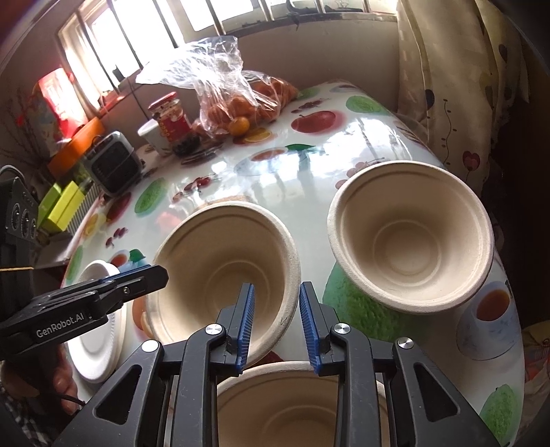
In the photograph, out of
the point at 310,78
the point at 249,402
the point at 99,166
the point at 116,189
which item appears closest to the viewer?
the point at 249,402

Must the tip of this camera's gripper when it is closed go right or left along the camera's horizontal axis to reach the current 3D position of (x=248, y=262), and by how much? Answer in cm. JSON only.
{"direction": "left", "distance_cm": 2.4}

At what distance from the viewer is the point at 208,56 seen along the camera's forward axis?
1.063 feet

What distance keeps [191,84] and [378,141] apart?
38.0cm

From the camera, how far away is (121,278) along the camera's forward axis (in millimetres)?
120

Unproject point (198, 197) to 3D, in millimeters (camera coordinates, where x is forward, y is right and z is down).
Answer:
(292, -110, -53)

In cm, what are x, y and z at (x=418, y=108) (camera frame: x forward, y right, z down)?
(42.2, 41.2, -36.1)

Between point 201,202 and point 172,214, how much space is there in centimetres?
5.2

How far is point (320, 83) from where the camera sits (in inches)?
18.84

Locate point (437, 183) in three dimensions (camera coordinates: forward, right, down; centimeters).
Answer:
(13.9, 14.1, -4.3)

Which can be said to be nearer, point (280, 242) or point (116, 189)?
point (280, 242)

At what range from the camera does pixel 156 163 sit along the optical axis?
0.438 meters

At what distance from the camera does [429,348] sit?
0.110 meters

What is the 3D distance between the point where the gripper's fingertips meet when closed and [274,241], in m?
0.039

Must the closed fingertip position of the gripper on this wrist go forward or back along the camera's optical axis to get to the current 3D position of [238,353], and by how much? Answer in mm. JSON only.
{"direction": "back", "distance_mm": 59}

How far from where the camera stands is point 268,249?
0.164 m

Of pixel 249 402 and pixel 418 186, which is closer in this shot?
pixel 249 402

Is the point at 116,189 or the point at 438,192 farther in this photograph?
the point at 116,189

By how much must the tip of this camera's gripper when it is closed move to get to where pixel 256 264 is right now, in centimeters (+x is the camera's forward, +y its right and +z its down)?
(5.2, -1.6, -1.0)

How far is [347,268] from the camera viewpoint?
0.123 m

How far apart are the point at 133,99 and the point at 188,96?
0.215 metres

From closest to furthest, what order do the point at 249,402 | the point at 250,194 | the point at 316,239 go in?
the point at 249,402, the point at 316,239, the point at 250,194

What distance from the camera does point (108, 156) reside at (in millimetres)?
336

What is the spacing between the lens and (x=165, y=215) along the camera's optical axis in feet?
0.961

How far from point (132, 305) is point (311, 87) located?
60.3 cm

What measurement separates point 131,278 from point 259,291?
10.5 centimetres

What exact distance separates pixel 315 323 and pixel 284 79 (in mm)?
609
